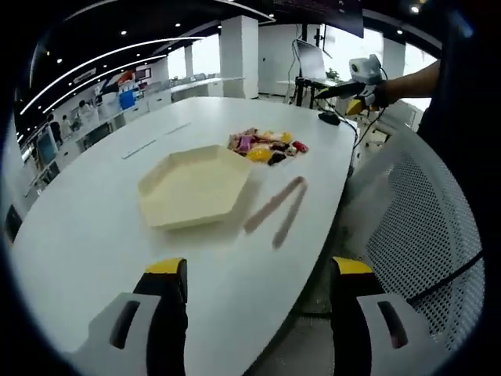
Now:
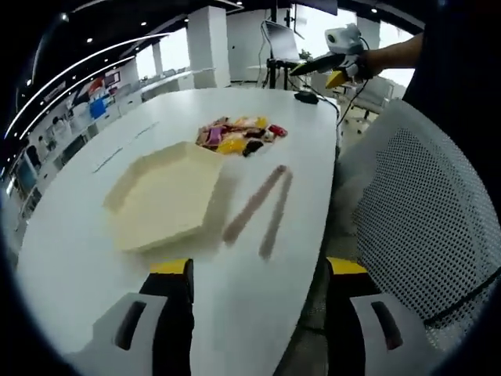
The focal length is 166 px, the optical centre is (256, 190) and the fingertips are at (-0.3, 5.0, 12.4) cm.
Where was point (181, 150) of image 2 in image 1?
[213, 151]
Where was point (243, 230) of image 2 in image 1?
[261, 224]
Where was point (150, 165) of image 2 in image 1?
[182, 161]
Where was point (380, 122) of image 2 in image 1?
[388, 146]
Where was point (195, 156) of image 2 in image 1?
[226, 158]
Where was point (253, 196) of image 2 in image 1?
[272, 198]
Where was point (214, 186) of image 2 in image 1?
[242, 186]
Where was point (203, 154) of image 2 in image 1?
[233, 158]
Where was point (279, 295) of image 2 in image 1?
[282, 279]
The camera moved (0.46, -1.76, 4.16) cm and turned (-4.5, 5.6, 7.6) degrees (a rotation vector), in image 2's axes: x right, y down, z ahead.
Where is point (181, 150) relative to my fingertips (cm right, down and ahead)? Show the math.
Same point in image 1: (213, 151)
Lens distortion: small
Corrected for the turn = (213, 151) rotated by (4.5, -5.6, -7.6) degrees = (188, 143)
Shift in x = 188 - 181 = 7 px, too small to triangulate
Depth ≈ 28.3 cm
Right of the camera ≈ -14.3 cm
Down from the camera ≈ -7.6 cm
Offset = (right, down, depth) - fingertips = (-14.3, -7.6, 28.3) - (-0.3, 5.0, 12.4) = (-14.0, -12.6, 15.9) cm
Would the fingertips close on that exact spot? no
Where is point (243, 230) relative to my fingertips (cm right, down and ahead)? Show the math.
Same point in image 1: (261, 224)
Lens distortion: small
Corrected for the turn = (261, 224) rotated by (4.5, -5.6, -7.6) degrees = (248, 211)
Shift in y = 211 - 230 = -19 px
Pixels from centre = 211 - 190 = 21 px
Depth = (focal length * move down - pixels from centre * move ahead) / shift = (166 * (-1.76) - 21 * 4.16) / (-19) = (-292.16 - 87.36) / (-19) = -379.52 / (-19) = 20.0 cm
Right of the camera ≈ -1.7 cm
Down from the camera ≈ 5.0 cm
Offset = (right, down, depth) - fingertips = (-1.7, 5.0, 20.0) - (-0.3, 5.0, 12.4) = (-1.4, 0.0, 7.6) cm
Would the fingertips close on that exact spot? no
